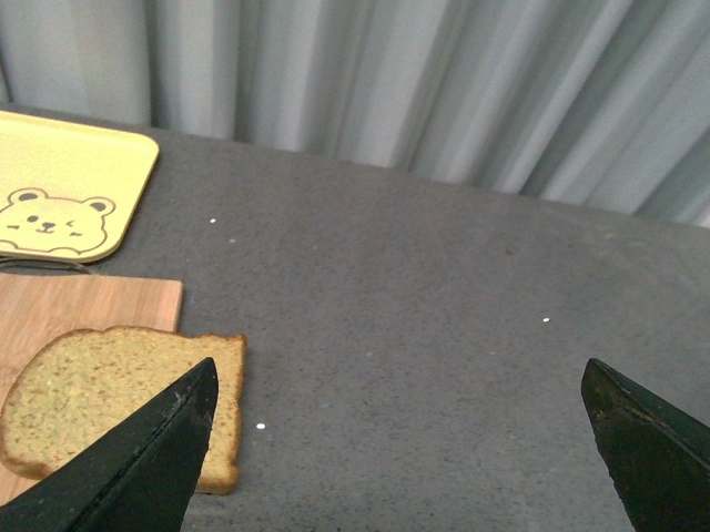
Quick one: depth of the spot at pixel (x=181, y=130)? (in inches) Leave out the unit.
24.2
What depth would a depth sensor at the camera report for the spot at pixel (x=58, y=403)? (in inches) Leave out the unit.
11.2
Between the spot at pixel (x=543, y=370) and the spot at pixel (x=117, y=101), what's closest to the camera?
spot at pixel (x=543, y=370)
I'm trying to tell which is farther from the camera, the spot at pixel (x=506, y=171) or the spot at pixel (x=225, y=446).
spot at pixel (x=506, y=171)
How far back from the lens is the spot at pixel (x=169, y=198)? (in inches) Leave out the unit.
19.5
